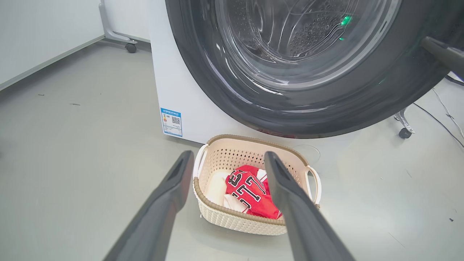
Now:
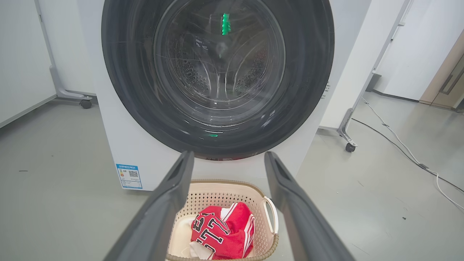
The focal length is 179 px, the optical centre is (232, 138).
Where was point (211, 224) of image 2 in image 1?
[248, 181]
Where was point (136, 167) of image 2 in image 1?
[179, 114]
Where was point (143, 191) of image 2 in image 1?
[182, 139]
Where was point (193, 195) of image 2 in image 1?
[231, 151]
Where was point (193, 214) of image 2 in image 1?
[229, 169]
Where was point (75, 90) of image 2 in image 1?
[122, 33]
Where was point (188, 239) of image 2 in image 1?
[223, 191]
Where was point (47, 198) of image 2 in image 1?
[97, 131]
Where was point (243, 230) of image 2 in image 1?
hidden
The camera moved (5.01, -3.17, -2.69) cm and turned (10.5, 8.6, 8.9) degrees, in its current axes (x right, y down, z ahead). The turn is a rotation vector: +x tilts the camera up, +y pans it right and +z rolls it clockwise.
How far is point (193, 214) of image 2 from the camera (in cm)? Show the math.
In image 1: (229, 169)
Lens distortion: small
Without the rotation = (229, 169) rotated by (-10.5, -8.6, -8.9) degrees = (209, 207)
Parallax in x = 209 - 193 = 16 px
Pixels from centre = 209 - 232 = -23 px
Depth = (focal length × move right - pixels from centre × move ahead) / parallax = (179 × 5.01 - (-23) × (-2.69)) / 16 = (896.79 - 61.87) / 16 = 834.92 / 16 = 52.2 cm
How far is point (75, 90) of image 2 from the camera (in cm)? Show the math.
In image 1: (122, 33)
Lens distortion: too large to triangulate
Depth ≈ 98.3 cm
